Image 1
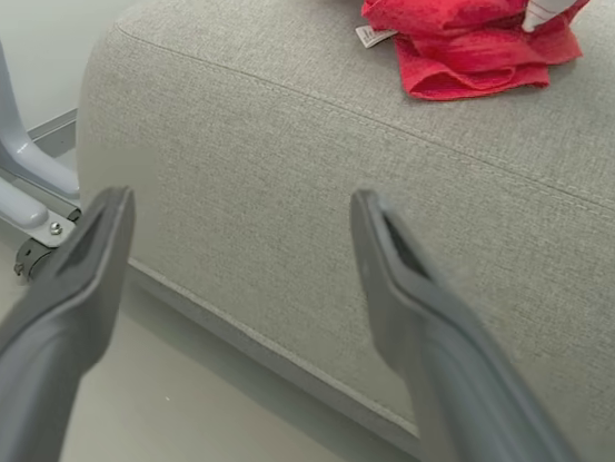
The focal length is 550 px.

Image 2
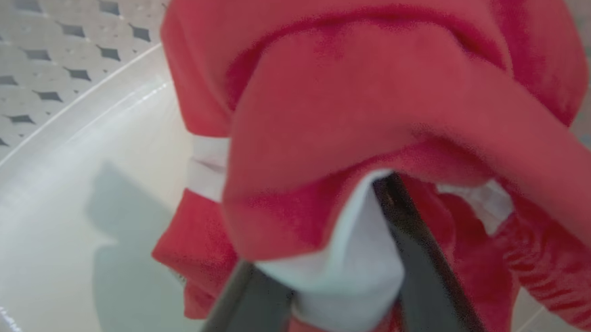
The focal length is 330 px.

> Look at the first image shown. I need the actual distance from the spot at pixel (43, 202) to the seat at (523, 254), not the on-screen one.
Roughly 20.9 in in a straight line.
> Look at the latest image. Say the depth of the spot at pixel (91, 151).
The camera is 5.3 in from the spot at pixel (91, 151).
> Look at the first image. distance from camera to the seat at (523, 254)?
That's 13.0 in.
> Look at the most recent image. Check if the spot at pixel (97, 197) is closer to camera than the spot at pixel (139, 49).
No
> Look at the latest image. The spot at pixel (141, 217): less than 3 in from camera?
No
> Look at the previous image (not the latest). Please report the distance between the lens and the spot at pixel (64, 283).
3.0 in from the camera.
